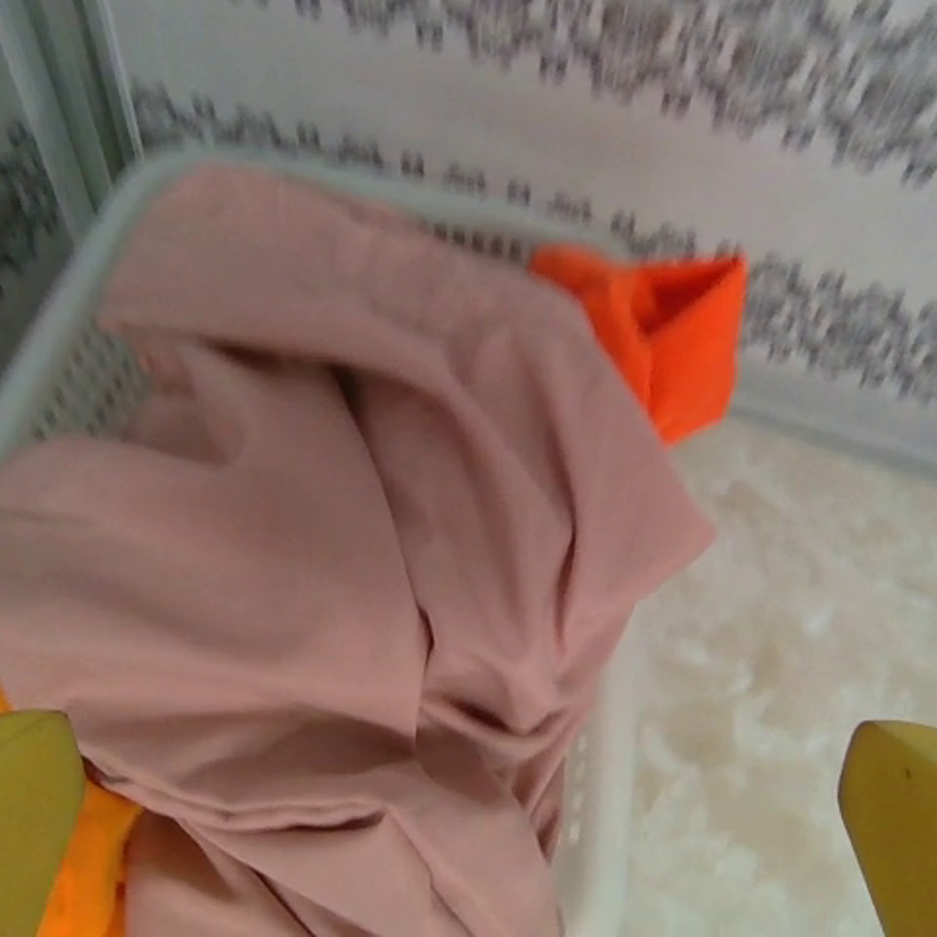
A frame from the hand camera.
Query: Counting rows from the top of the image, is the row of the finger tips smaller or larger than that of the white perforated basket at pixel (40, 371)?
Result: Larger.
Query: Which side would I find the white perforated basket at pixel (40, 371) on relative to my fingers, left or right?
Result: Left.
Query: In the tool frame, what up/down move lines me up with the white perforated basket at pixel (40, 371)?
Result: 2.8 centimeters down.
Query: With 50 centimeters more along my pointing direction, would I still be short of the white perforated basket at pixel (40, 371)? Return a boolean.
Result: False
